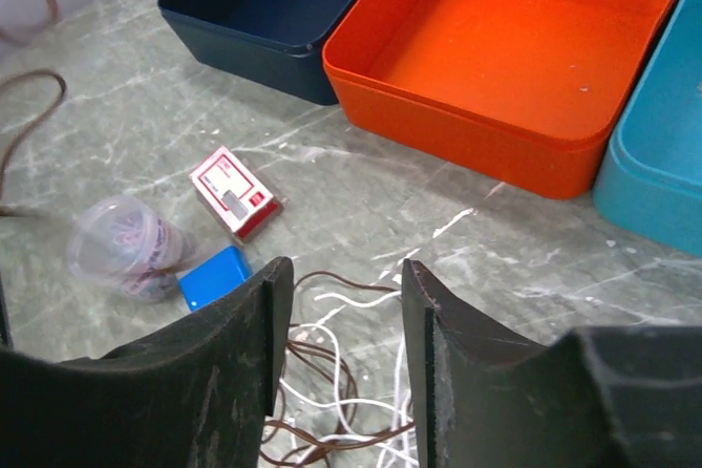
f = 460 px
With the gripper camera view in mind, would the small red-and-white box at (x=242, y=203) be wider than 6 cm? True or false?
false
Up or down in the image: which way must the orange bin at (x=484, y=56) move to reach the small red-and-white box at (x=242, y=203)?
down
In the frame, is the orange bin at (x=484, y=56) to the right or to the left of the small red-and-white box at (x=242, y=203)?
right
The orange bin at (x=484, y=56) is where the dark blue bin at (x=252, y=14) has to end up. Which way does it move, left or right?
right
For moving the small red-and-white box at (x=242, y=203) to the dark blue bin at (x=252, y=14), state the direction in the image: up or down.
up
